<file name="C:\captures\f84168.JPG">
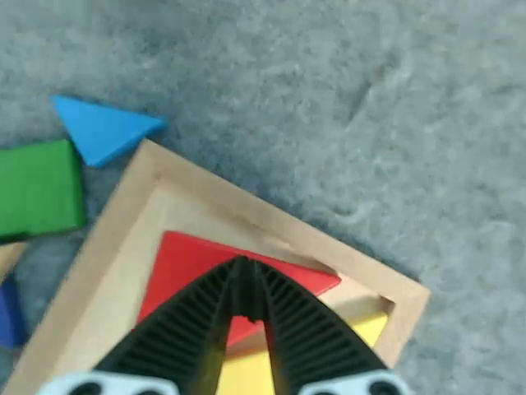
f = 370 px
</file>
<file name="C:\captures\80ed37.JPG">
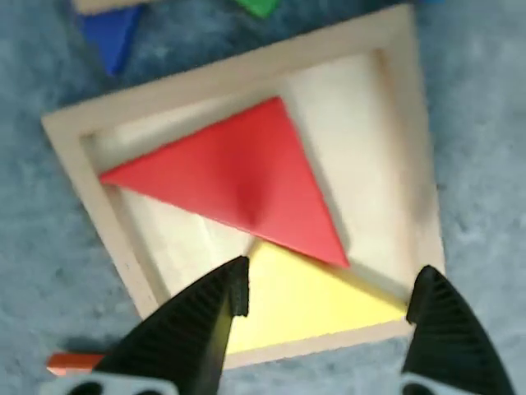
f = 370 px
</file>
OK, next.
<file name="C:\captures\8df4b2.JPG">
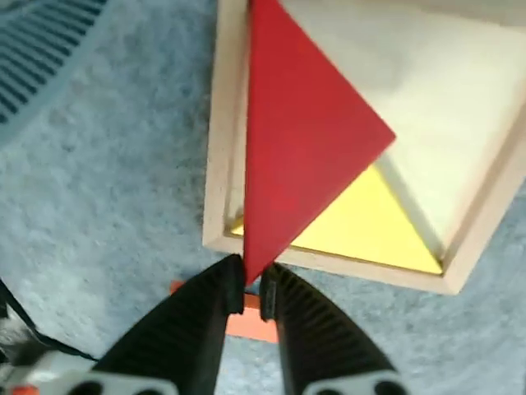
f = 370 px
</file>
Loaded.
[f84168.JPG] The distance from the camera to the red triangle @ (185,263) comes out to 13.8 cm.
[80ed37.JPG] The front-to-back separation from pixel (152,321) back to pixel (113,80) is 3.5 cm.
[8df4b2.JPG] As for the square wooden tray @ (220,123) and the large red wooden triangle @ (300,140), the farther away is the square wooden tray.
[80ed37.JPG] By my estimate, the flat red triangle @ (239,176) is 12.8 cm from the camera.
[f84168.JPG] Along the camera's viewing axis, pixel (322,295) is 14.1 cm out.
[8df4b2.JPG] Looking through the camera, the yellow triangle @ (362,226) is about 16.8 cm away.
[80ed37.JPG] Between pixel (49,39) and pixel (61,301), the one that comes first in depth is pixel (49,39).
